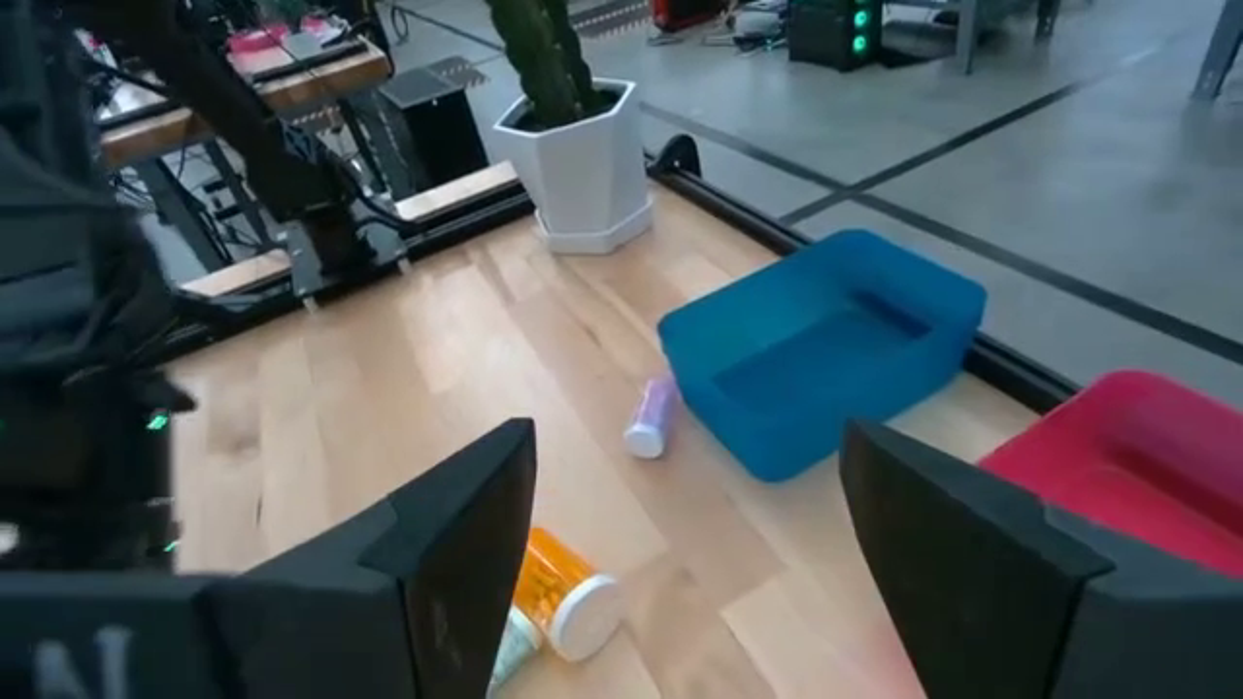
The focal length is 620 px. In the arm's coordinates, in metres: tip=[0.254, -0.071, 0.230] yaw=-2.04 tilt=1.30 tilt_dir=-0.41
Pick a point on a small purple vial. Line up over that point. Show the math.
Small purple vial: pixel (651, 416)
Spot straight below the gripper: below the picture
Error right in the picture: about -0.034 m
Error up in the picture: about 0.246 m
Picture right, in the arm's axes = (cos(yaw), sin(yaw)) = (cos(-2.04), sin(-2.04)) = (-0.452, -0.892)
Picture up, in the arm's axes = (-sin(yaw), cos(yaw)) = (0.892, -0.452)
Move = error right * picture right + error up * picture up = -0.034 * (-0.452, -0.892) + 0.246 * (0.892, -0.452) = (0.235, -0.081) m
Target = tip + move = (0.254, -0.071) + (0.235, -0.081) = (0.489, -0.152) m
Distance to move = sqrt(0.235^2 + (-0.081)^2) = 0.249 m
Lined up already (within 0.02 m)? 0.249 >= 0.02, so no
